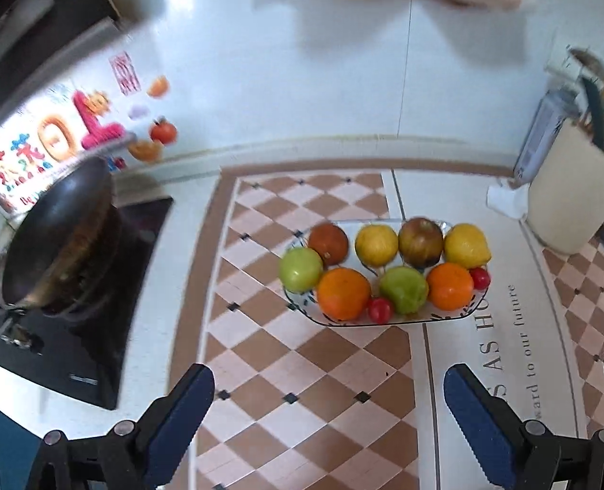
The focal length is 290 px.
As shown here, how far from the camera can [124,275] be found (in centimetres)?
44.2

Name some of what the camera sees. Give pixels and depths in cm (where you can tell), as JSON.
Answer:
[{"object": "black stove", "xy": [82, 354], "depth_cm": 35.9}, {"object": "patterned oblong plate", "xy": [469, 311], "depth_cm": 31.1}, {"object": "dark apple", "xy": [421, 242], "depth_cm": 34.3}, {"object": "brown fruit", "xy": [328, 243], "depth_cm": 36.2}, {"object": "wok", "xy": [58, 239]}]

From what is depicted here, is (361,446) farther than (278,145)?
No

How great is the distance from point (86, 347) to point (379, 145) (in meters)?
0.629

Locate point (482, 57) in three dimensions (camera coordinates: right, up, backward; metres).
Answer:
(0.286, 0.329, -0.347)

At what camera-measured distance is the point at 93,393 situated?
0.319 meters

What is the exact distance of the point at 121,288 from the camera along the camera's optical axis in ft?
1.399

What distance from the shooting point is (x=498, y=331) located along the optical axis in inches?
12.37

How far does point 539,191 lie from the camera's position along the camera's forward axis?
37.1 centimetres

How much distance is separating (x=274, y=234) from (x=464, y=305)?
11.53 inches

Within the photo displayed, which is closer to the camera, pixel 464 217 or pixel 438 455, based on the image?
pixel 438 455

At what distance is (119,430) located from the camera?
2.51 inches

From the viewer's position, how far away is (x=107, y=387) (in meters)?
0.324

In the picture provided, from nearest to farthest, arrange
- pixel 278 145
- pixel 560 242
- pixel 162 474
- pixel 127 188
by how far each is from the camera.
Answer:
pixel 162 474
pixel 560 242
pixel 278 145
pixel 127 188

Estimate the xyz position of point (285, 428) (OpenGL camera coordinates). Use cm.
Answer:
(-2.3, -20.5, -28.3)

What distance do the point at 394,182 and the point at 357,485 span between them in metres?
0.470

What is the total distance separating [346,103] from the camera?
1.520 ft

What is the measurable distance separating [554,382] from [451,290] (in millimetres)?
216
